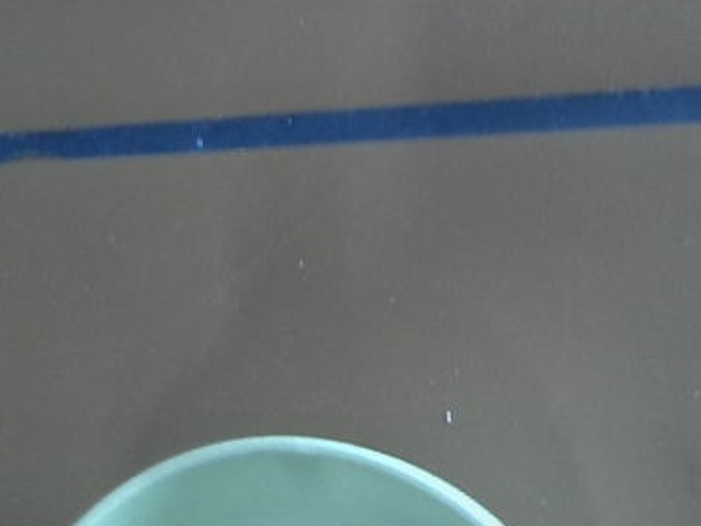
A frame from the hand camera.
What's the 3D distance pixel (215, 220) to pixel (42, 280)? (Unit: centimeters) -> 5.7 cm
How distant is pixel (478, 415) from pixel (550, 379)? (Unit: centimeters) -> 2.1 cm
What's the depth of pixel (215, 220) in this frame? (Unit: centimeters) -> 25.3 cm
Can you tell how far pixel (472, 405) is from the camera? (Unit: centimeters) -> 22.8 cm
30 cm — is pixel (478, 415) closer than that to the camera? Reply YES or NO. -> YES
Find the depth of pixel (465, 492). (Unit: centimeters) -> 22.7 cm
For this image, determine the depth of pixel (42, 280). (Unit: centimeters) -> 26.8 cm
